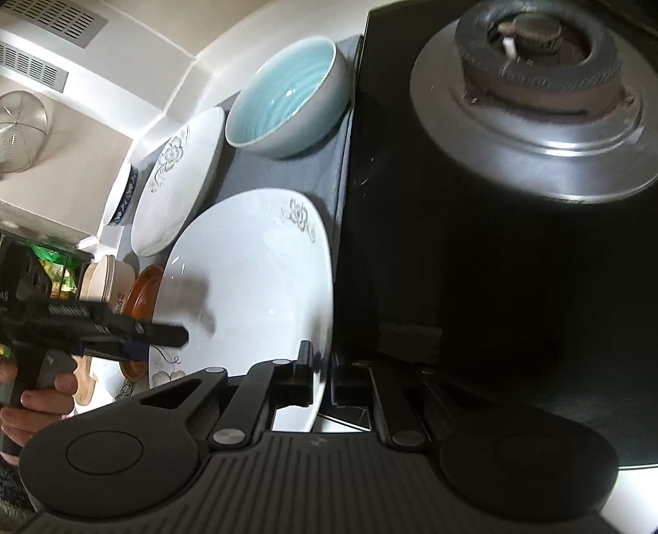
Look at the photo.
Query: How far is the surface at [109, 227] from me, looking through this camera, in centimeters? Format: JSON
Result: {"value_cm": 47.4}
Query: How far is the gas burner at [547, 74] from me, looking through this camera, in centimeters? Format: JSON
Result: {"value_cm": 10.2}
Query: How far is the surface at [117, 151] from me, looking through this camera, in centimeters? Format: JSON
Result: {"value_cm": 47.5}
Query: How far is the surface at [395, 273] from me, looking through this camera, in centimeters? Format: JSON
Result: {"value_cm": 16.8}
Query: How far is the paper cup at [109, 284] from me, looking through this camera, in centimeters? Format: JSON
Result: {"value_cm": 34.9}
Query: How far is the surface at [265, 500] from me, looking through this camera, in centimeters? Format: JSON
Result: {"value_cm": 3.9}
